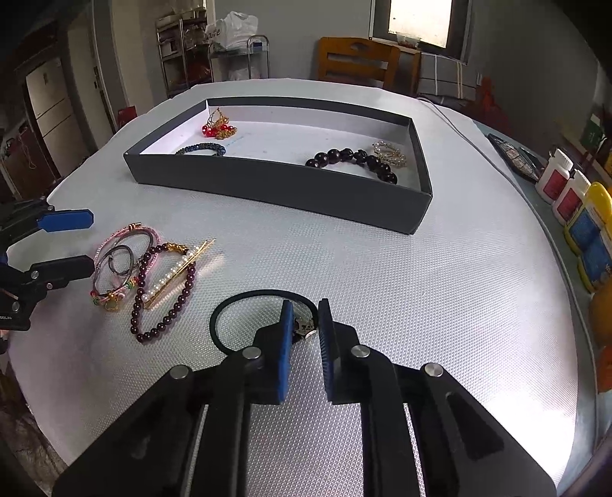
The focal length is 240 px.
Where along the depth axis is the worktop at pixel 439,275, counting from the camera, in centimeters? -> 14.6 cm
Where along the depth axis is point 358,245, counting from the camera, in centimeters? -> 16.1 cm
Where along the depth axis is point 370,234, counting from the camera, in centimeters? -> 16.8 cm
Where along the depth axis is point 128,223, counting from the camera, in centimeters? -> 17.6 cm
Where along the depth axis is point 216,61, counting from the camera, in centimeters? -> 102.6 cm
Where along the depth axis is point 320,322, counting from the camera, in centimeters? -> 10.0 cm
